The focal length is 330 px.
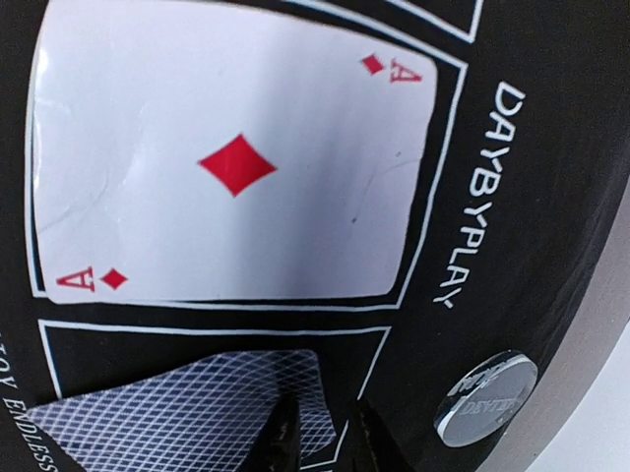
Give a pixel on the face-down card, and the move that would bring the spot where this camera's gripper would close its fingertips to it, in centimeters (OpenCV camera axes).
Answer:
(178, 413), offset (-4.1, -0.5, -1.4)

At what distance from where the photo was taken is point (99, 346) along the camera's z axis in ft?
0.212

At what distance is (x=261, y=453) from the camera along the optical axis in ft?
0.206

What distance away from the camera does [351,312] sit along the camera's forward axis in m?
0.088

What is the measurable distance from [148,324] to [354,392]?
0.227 ft

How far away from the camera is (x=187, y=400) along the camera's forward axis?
0.255 feet

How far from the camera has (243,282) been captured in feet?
0.239

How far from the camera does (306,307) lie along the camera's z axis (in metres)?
0.082

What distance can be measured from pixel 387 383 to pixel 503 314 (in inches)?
2.23

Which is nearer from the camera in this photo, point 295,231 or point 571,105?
point 295,231

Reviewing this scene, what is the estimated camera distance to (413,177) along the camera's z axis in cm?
7.9

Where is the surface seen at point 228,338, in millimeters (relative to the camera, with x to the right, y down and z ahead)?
(-22, 26, 78)

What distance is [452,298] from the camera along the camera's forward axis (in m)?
0.102

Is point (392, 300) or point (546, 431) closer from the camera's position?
point (392, 300)

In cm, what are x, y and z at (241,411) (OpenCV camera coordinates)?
(-2.3, 5.1, 8.6)

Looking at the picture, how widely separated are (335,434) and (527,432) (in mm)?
282

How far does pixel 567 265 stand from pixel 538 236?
4.4 centimetres

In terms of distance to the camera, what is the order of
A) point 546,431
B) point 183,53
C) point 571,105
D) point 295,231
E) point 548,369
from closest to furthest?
point 183,53
point 295,231
point 571,105
point 548,369
point 546,431
